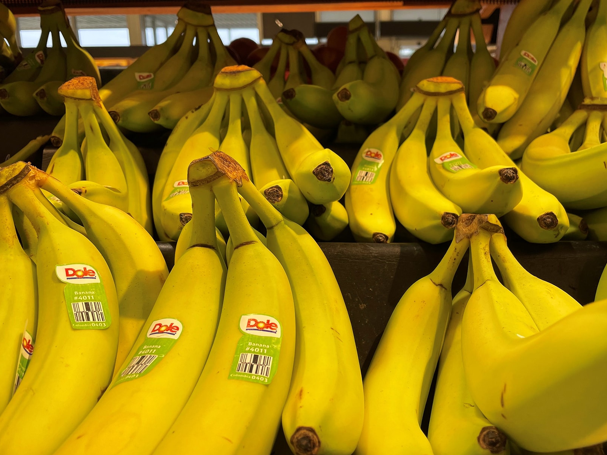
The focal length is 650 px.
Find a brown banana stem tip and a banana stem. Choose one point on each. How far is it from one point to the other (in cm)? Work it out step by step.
Brown banana stem tip: at (215, 170), depth ≈ 38.0 cm
Banana stem: at (233, 212), depth ≈ 39.3 cm
Difference across the image ≈ 2.5 cm
Depth difference = 39.3 - 38.0 = 1.3 cm
Straight-line distance = sqrt(difference across the image^2 + depth difference^2) = sqrt(2.5^2 + 1.3^2) = 2.8 cm
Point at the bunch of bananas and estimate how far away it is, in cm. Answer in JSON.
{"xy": [444, 177], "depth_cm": 50.1}
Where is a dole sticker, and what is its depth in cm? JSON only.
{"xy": [77, 273], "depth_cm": 38.4}
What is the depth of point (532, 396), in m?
0.30
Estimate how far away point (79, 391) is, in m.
0.34
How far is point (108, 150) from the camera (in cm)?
56.4
